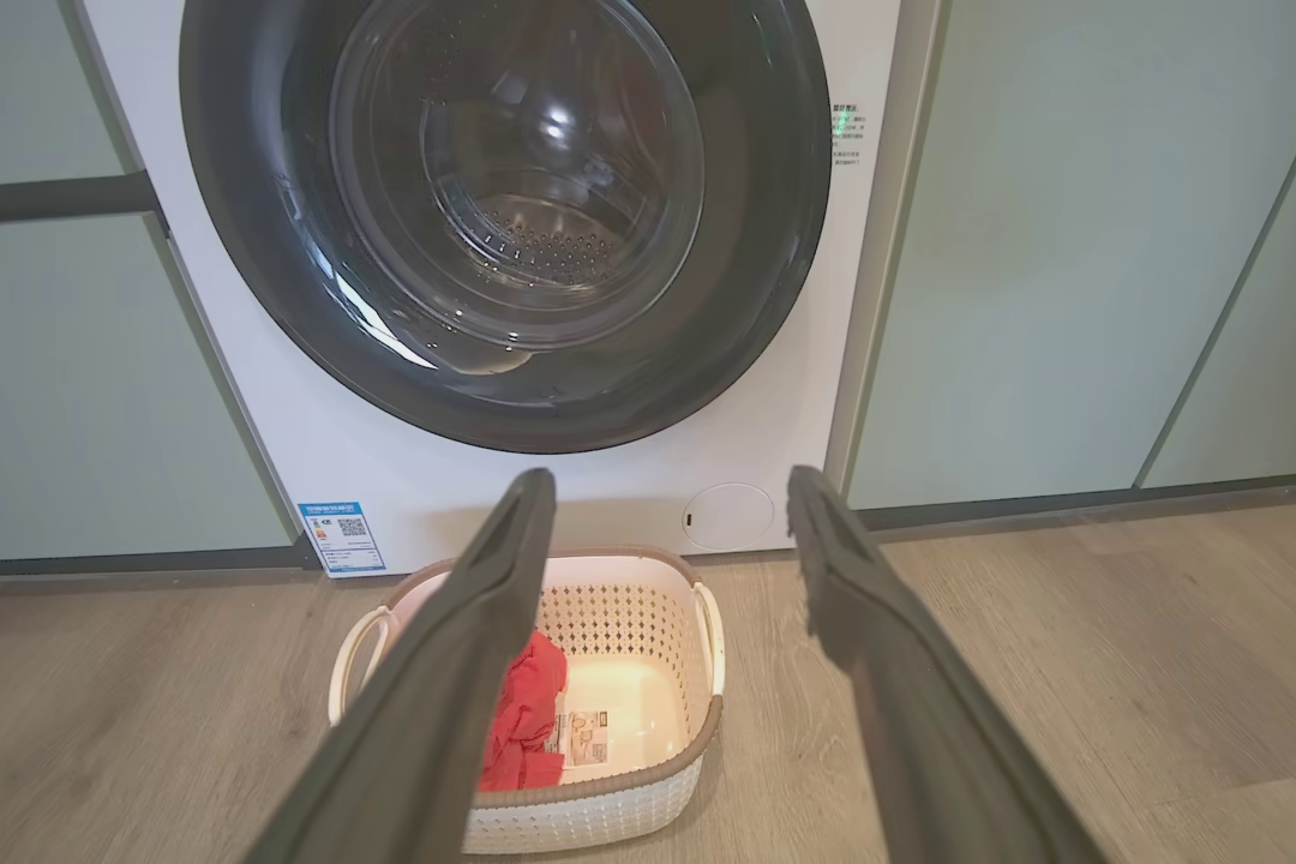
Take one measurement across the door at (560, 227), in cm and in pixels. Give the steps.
Actual span ≈ 47.9 cm
Opposite edges: (215, 227), (822, 227)
Span in the image = 822 - 215 = 607 px
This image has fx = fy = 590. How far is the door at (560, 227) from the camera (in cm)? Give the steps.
Depth = focal length * actual span / span in the image = 590 * 47.9 / 607 = 46.6 cm
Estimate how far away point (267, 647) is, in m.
0.663
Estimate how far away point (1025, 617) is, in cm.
70.5
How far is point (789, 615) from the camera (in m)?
0.704
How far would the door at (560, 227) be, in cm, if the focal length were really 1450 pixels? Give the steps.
Depth = focal length * actual span / span in the image = 1450 * 47.9 / 607 = 114.4 cm
